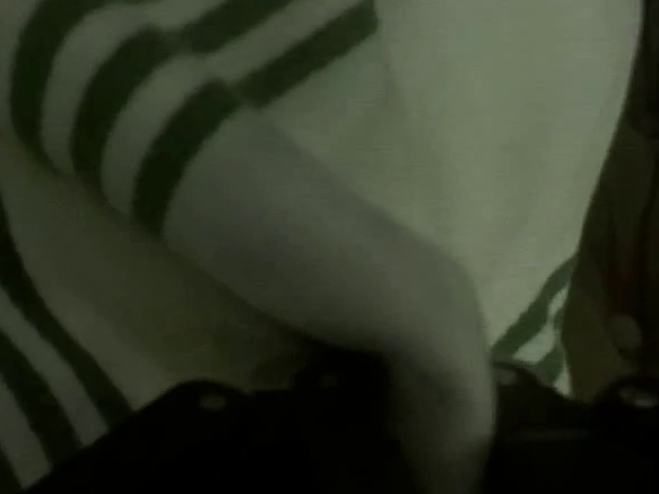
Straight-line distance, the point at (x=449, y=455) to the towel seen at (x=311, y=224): 4.2 cm.
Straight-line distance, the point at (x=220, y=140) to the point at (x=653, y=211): 37.4 cm.
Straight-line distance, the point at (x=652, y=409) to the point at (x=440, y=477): 3.3 cm.
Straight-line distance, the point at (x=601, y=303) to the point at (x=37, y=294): 37.0 cm.
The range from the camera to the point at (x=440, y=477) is 13.4 cm.
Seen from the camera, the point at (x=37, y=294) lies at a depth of 15.4 cm.
